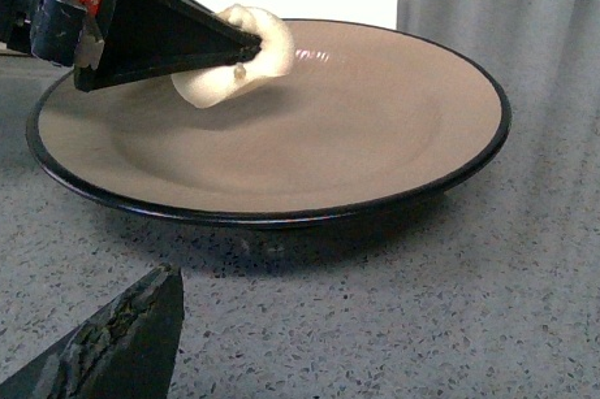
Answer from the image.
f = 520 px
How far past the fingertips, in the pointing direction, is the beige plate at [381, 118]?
19.0cm.
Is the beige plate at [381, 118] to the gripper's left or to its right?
Right, that's it.
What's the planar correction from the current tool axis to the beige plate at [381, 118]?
It's 1.5cm right and 5.5cm down in the gripper's frame.
